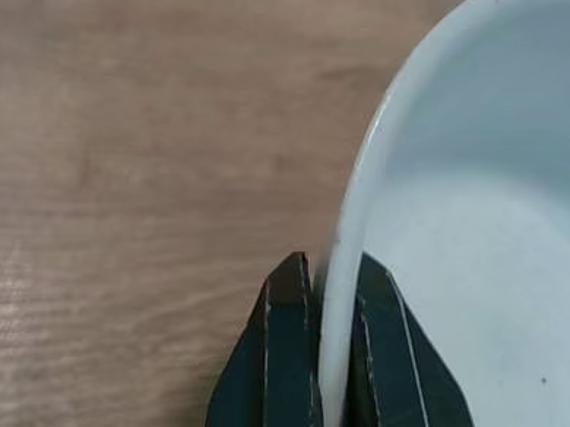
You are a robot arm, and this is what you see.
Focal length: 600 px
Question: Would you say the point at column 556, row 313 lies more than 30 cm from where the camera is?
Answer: No

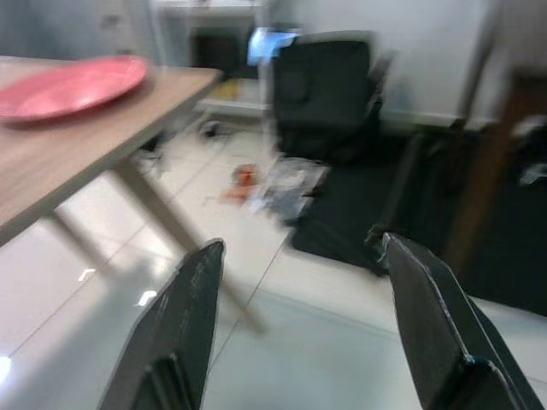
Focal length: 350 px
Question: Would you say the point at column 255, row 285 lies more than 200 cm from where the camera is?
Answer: No

